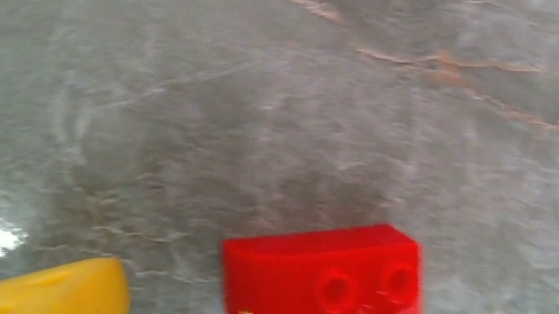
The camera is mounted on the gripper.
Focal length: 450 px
For alignment with the loose red lego located at (320,301), what lateral step should the arm take? Measure in cm. Tell me briefly.
Roughly 0.5 cm left.
Please report the distance between the lens and the loose red lego located at (320,301). Measure in cm. Tell me briefly.
Maybe 10.2 cm.
Compute the up-down displacement of the loose red lego located at (320,301) from the gripper's pointing axis in the end effector's frame. Measure in cm. Tell me briefly.
1.1 cm down in the wrist view.
